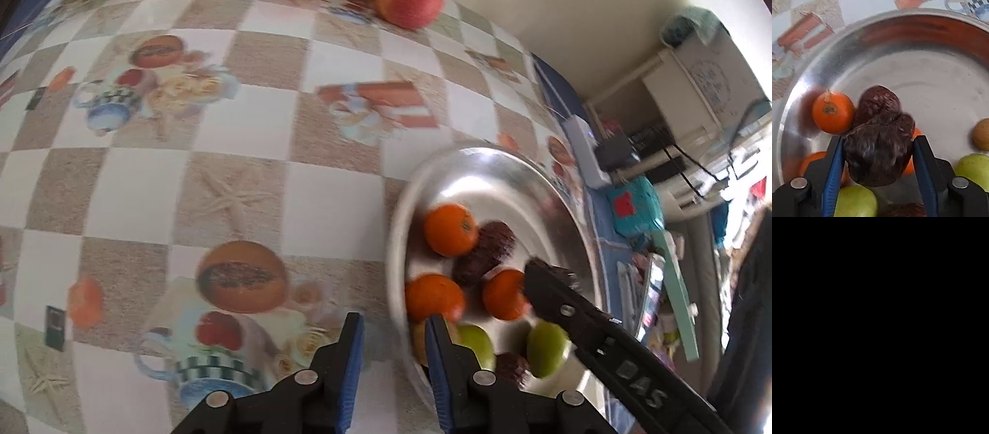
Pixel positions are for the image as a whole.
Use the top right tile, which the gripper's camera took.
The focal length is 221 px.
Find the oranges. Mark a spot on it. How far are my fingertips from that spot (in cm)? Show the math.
Where the fingertips would meet: at (879, 146), depth ≈ 12.9 cm
Oranges: at (833, 113), depth ≈ 16.9 cm
Ahead = object depth − fingertip depth = 16.9 − 12.9 = 4.0 cm
Right of the fingertips ≈ -3.5 cm
Down from the fingertips ≈ -1.4 cm
Straight-line distance = √(ahead² + right² + down²) = √(4.0² + (-3.5)² + (-1.4)²) = 5.5 cm
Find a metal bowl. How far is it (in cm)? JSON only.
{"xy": [950, 50], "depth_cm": 19.5}
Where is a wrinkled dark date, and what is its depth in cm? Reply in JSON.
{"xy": [878, 151], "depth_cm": 10.2}
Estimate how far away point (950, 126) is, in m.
0.174
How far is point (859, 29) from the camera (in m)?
0.194
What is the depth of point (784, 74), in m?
0.229
